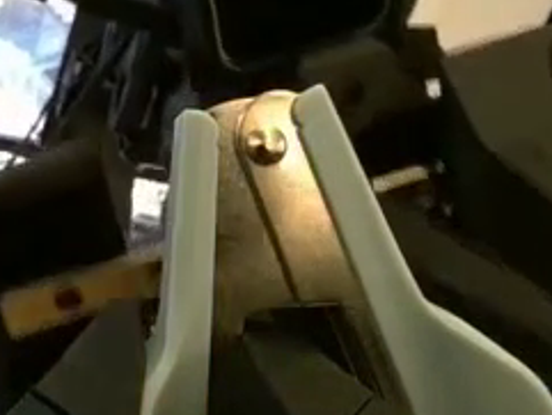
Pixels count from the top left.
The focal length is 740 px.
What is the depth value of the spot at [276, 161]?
10.7 centimetres

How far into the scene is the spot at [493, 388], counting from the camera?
10.4 centimetres

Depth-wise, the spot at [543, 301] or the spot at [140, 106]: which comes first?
The spot at [543, 301]

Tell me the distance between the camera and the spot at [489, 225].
15.1 centimetres

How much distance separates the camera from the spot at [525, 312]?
12.9 centimetres

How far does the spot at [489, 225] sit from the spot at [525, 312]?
2.5 centimetres

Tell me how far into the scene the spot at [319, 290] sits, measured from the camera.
9.7 centimetres

